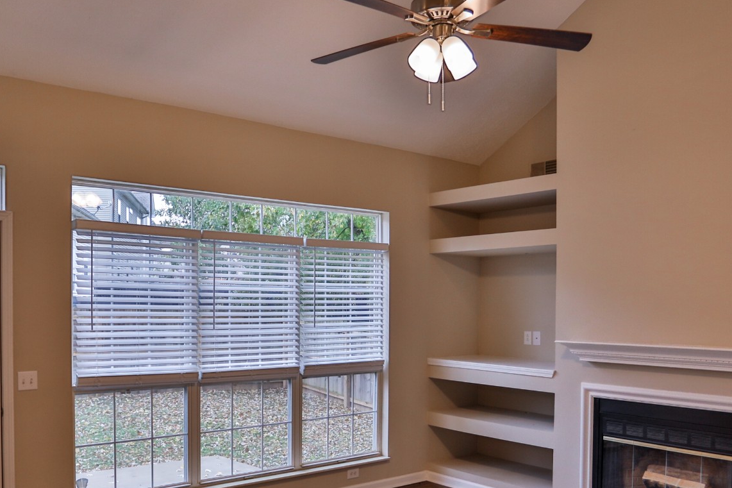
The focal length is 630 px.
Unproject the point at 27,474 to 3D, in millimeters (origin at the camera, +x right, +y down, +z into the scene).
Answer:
(-2015, 1365, 3482)

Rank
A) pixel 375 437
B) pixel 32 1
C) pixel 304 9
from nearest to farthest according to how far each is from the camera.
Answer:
pixel 32 1 → pixel 304 9 → pixel 375 437

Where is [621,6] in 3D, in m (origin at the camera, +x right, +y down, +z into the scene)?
(1.67, -1.54, 4.51)

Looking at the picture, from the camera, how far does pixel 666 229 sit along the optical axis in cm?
417

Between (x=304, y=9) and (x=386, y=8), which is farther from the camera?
(x=304, y=9)

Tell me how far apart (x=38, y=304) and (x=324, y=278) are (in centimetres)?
213

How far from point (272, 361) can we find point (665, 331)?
2.67 m

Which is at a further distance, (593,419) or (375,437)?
(375,437)

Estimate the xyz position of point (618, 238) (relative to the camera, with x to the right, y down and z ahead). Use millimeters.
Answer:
(1674, -18, 4389)

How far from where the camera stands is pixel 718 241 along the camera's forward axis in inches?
155

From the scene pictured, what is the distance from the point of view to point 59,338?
368cm

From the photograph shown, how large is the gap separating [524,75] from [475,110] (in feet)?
1.49

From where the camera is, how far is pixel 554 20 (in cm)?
475

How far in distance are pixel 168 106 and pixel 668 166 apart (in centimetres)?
326

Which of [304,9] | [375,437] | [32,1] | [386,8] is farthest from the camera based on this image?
[375,437]

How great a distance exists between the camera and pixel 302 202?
4918 mm

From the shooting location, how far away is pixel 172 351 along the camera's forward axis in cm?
412

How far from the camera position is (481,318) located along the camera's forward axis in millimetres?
6095

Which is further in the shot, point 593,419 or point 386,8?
point 593,419

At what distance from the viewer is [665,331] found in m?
4.10

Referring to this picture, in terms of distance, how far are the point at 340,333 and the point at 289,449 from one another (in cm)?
101

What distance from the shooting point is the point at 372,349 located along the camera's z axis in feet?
17.3

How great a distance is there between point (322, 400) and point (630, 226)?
2577 mm
